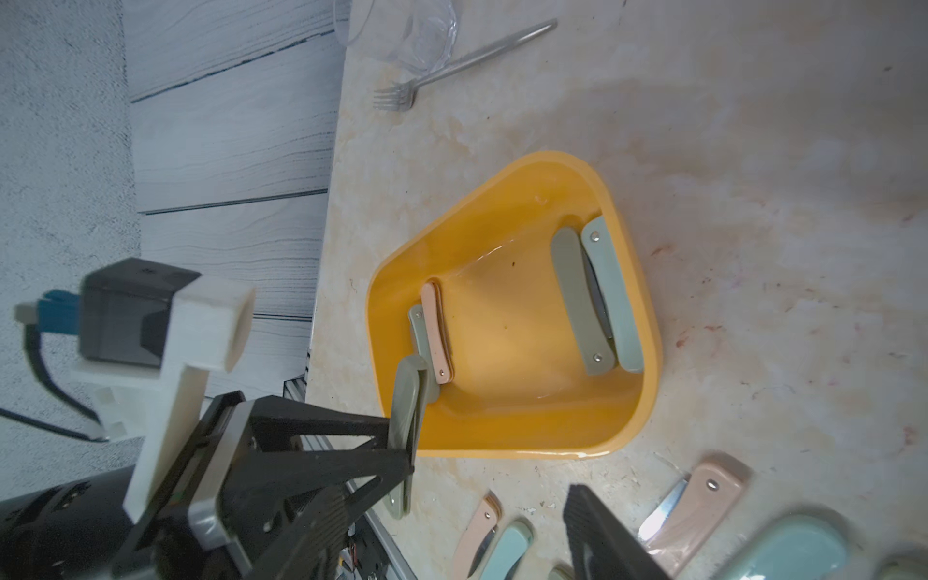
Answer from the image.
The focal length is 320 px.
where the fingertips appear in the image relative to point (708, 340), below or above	below
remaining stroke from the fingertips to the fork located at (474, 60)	30.0 cm
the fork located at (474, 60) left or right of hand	right
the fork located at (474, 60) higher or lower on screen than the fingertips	higher
